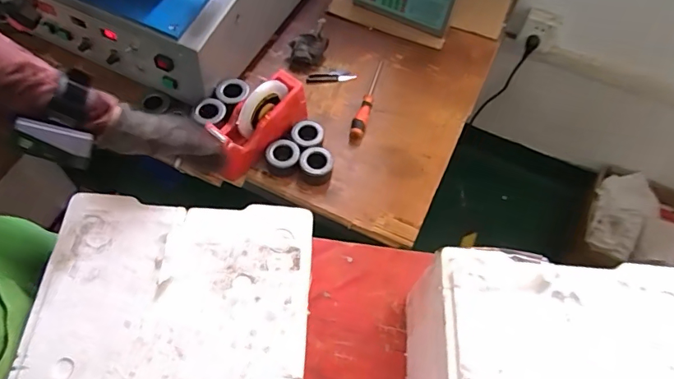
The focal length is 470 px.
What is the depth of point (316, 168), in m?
0.825
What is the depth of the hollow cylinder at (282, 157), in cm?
85.1
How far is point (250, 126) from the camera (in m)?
0.805
